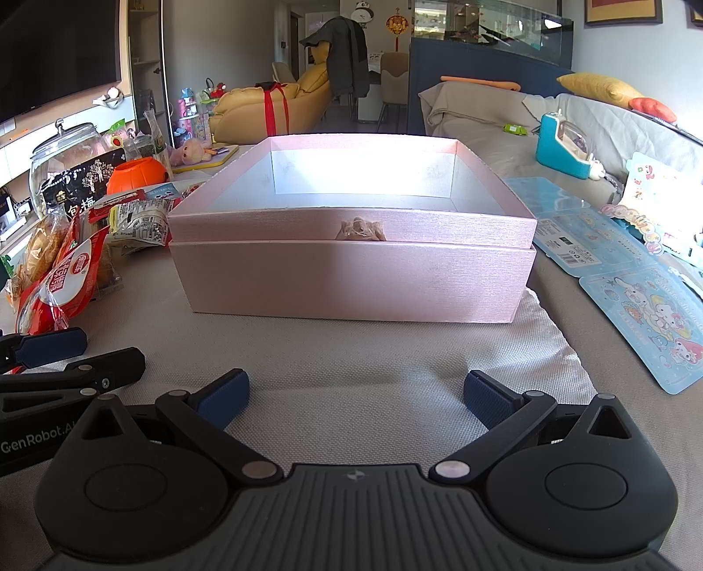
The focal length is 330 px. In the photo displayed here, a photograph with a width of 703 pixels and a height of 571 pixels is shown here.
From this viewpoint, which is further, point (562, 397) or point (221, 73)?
point (221, 73)

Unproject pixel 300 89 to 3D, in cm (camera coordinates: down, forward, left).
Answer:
(-118.9, 159.2, 31.9)

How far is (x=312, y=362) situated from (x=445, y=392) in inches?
2.63

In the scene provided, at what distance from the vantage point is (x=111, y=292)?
20.5cm

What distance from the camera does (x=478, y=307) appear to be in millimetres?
173

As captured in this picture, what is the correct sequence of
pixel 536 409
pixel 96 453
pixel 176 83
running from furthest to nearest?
pixel 176 83 → pixel 536 409 → pixel 96 453

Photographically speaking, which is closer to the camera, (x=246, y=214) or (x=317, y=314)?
(x=246, y=214)

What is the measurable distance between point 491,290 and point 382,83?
124.28 inches

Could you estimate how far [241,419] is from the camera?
0.437 feet

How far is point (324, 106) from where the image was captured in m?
1.718

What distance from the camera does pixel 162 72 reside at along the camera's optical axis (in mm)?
1880

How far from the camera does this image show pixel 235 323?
0.182 metres

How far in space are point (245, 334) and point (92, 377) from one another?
3.59 inches

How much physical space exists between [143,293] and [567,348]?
0.932ft

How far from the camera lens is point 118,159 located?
57.8 centimetres

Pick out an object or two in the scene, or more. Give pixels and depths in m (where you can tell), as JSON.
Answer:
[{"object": "blue toy", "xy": [564, 145], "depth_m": 0.703}, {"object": "pink box", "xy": [351, 272], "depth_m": 0.165}, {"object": "red packet", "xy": [57, 281]}]

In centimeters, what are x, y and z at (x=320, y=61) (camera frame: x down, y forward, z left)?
(-136.0, 153.5, 20.7)

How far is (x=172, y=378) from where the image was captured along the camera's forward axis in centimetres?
14.7
